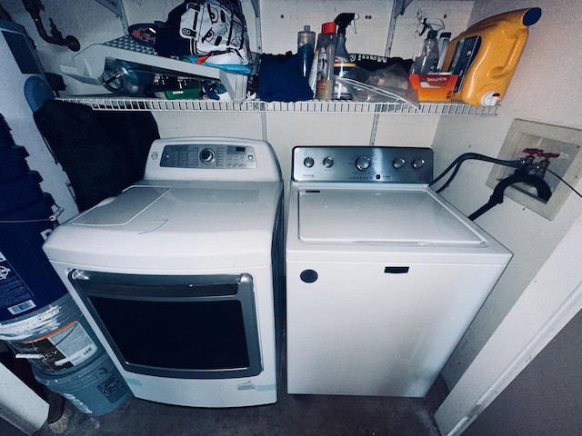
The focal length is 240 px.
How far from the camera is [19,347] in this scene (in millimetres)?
1059

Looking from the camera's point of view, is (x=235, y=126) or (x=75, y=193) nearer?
(x=75, y=193)

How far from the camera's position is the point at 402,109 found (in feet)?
3.80

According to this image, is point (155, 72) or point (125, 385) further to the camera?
point (125, 385)

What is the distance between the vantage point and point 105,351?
122cm

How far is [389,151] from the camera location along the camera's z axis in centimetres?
128

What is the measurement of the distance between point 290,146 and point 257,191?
0.59 metres

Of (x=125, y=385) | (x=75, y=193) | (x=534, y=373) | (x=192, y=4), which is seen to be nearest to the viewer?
(x=534, y=373)

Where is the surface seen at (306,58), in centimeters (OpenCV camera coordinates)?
(7, -75, 113)

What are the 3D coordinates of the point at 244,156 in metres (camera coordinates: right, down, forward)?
(-0.25, -0.33, 1.30)

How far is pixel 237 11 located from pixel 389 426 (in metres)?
2.17

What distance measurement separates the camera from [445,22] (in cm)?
126

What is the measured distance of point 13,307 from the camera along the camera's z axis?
0.95 m

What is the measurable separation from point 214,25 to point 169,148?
0.64 m

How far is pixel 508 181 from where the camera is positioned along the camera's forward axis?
0.91 metres

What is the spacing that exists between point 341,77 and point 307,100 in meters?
0.19

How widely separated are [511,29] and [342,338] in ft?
4.42

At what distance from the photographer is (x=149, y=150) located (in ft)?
4.46

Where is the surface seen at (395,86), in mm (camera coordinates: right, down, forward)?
(478, -604, 1110)

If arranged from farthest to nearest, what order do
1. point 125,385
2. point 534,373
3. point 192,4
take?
point 125,385
point 192,4
point 534,373

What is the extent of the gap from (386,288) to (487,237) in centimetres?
41

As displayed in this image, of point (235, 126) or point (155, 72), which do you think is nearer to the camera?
point (155, 72)

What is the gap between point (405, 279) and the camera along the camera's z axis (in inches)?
33.7
